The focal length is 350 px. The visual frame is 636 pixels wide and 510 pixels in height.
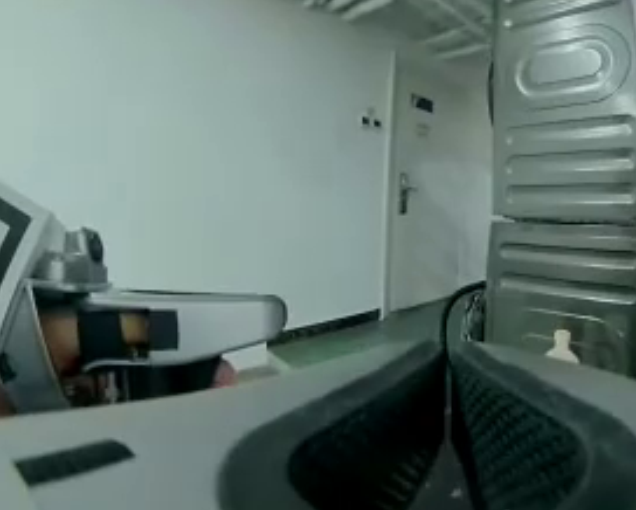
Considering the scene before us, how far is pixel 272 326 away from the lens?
0.213 metres

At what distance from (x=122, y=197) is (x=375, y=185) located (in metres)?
1.587

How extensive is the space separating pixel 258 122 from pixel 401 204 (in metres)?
1.242

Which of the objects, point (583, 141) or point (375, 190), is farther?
point (375, 190)

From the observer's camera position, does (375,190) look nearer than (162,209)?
No

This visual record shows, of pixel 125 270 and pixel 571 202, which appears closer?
pixel 571 202

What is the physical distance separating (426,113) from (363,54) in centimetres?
76.4

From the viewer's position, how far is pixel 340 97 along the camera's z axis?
227.0 cm

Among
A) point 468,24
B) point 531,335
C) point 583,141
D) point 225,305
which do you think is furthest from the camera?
point 468,24

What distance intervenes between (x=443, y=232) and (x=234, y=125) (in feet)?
6.300

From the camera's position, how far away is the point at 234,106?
1.948 meters

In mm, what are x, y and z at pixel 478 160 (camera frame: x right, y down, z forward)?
(1532, -896, 3110)

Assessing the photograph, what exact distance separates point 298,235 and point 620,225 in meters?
1.830

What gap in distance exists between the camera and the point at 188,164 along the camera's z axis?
1891mm

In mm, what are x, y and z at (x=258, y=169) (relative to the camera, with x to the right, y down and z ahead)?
(-356, -477, 2086)

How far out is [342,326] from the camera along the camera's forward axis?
100.21 inches

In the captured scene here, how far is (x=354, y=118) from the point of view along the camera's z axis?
2.350m

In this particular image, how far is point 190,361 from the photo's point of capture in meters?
0.195

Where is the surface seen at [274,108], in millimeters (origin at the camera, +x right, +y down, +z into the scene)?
(-292, -847, 2061)

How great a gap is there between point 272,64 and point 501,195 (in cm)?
166.2

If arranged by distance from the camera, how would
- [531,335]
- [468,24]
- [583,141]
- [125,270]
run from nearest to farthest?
[583,141], [531,335], [125,270], [468,24]

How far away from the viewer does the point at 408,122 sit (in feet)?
8.533

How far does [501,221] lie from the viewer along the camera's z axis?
965mm
